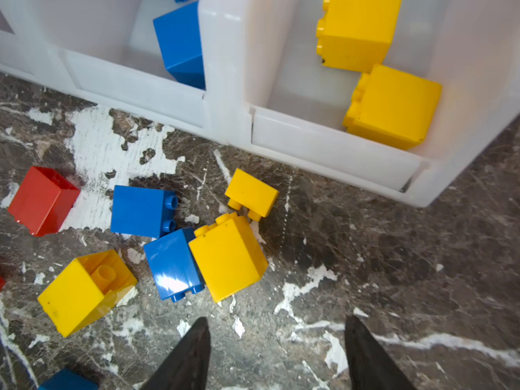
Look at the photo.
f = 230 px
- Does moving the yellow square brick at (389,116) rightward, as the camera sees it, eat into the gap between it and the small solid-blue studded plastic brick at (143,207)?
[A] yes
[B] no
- [B]
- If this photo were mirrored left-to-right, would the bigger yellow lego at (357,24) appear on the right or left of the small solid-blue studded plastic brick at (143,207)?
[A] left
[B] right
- [A]
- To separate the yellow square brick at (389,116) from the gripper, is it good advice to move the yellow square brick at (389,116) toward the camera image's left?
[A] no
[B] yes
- [A]
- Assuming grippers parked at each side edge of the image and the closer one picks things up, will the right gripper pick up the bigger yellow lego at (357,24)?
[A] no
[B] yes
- [B]
